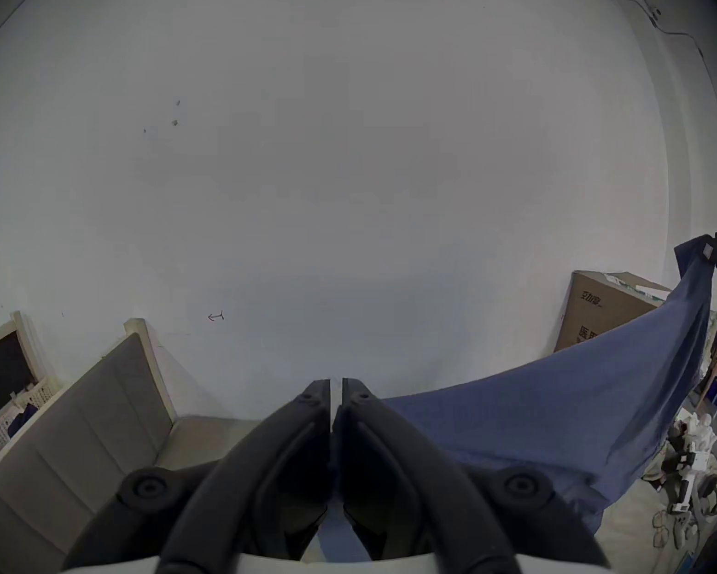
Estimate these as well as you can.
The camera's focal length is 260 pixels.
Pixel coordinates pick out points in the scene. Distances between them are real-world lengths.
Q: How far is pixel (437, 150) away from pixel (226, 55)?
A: 62.0 cm
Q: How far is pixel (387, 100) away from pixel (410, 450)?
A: 70.6 cm
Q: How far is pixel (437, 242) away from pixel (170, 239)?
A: 72.1 cm
